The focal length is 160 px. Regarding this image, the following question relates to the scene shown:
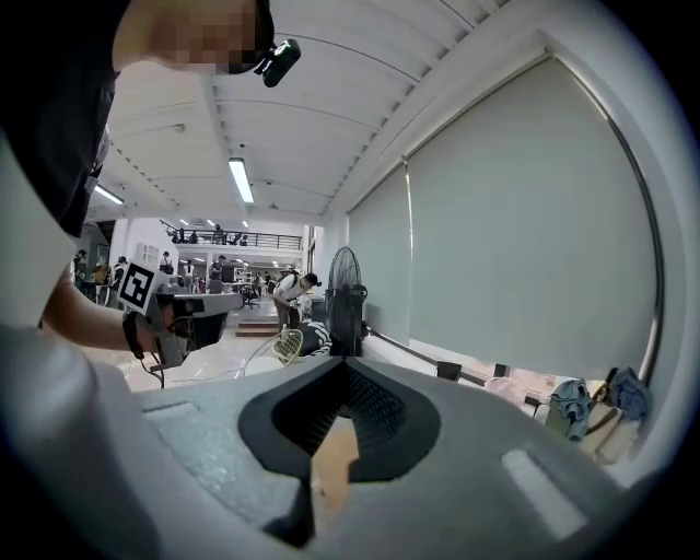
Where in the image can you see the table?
[334,459]

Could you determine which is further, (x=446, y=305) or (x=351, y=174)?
(x=351, y=174)

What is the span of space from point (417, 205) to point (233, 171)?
2.208m

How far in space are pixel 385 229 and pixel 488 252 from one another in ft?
4.048

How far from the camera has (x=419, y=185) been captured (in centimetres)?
140.2

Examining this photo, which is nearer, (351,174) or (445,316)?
(445,316)

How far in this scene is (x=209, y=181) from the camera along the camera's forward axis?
2.064 metres

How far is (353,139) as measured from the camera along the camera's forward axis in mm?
1632

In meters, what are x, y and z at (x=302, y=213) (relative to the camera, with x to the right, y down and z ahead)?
(-1.073, -1.511, 3.632)

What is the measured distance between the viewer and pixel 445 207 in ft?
3.810

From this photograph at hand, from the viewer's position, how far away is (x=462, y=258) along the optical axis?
1.051 metres

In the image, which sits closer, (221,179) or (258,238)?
(221,179)

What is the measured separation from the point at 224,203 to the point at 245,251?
137.0 cm

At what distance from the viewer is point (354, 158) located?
1965 mm

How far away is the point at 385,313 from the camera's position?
1.925 meters

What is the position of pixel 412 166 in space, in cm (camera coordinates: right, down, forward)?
(66.6, -116.1, 146.2)

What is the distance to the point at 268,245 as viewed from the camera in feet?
13.611

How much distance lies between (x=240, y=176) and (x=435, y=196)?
91.62 inches
